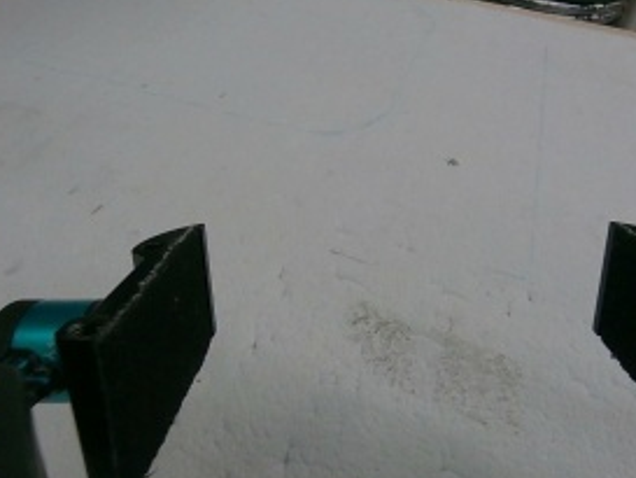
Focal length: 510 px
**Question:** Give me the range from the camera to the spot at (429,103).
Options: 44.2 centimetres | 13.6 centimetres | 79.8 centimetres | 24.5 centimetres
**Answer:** 24.5 centimetres

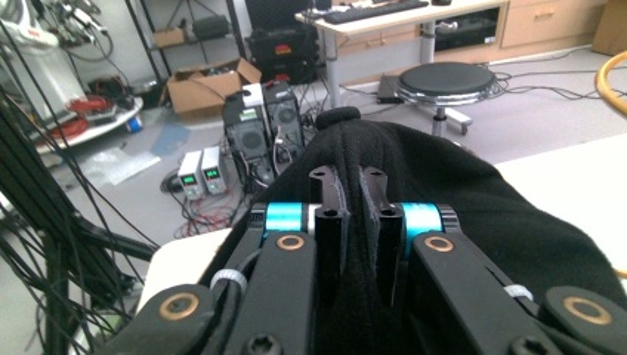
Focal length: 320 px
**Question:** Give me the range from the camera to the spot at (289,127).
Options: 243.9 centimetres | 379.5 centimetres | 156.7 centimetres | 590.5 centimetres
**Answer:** 156.7 centimetres

